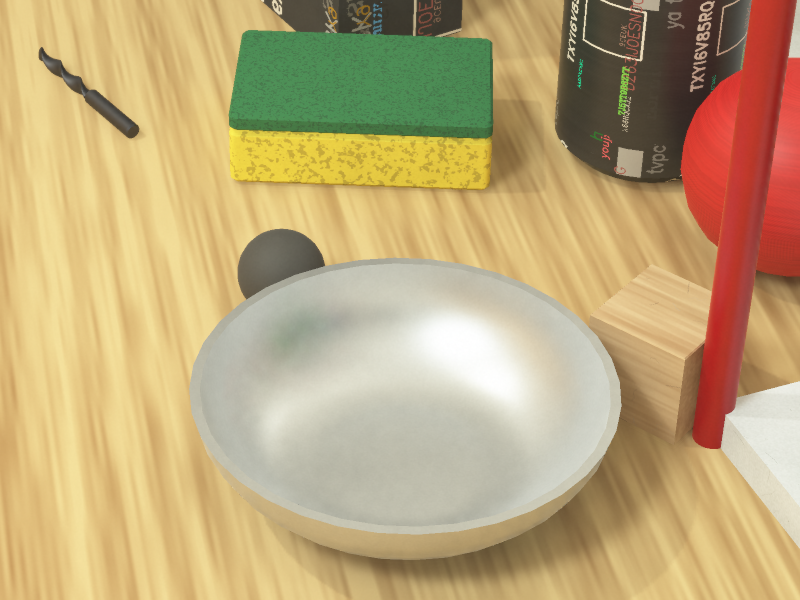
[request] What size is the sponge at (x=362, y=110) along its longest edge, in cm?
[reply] around 8.9 cm
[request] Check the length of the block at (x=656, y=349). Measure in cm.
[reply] around 4.8 cm
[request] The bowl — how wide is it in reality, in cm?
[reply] around 12.0 cm
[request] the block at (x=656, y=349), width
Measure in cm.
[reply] around 2.9 cm
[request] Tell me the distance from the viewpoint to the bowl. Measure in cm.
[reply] around 65.9 cm
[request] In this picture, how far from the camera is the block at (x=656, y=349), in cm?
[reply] around 63.9 cm
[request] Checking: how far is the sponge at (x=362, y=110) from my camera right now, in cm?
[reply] around 74.5 cm
